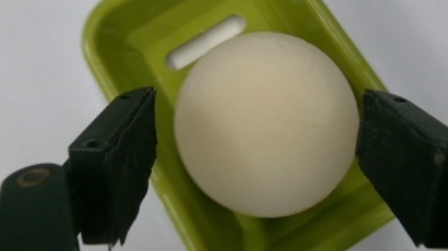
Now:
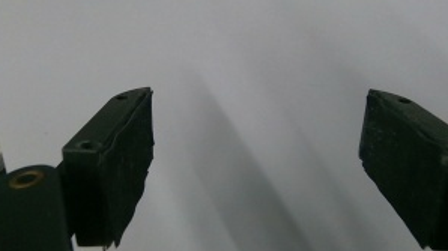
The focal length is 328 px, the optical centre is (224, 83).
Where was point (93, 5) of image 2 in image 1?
out of view
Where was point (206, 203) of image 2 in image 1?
out of view
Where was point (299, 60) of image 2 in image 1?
out of view
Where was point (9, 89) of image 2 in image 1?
out of view
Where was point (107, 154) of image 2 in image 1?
on the gripper
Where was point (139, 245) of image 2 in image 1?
out of view
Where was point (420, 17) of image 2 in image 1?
out of view
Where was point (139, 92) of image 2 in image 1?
on the gripper
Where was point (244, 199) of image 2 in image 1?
out of view
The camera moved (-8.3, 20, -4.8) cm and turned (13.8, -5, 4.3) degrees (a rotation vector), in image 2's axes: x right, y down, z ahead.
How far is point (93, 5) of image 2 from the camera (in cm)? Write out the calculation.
Same point in image 1: out of view, so can't triangulate
Depth ~ 17.9 cm
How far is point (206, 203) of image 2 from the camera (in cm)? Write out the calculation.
Same point in image 1: out of view, so can't triangulate
Depth ~ 12.5 cm
